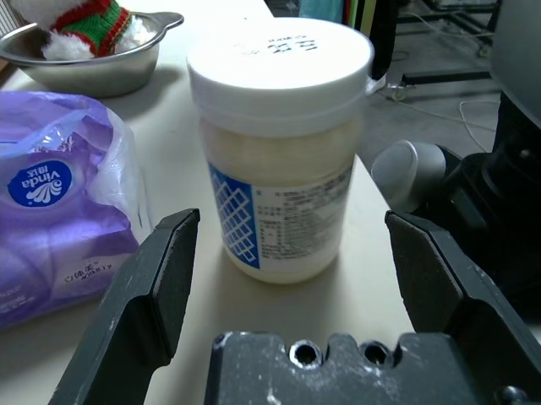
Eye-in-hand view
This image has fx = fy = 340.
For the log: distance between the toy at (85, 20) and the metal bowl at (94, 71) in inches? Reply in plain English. Straight line: 1.9 inches.
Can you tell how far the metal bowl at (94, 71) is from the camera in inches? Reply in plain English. Its depth is about 10.0 inches.
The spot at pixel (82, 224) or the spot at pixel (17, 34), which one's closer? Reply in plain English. Looks like the spot at pixel (82, 224).
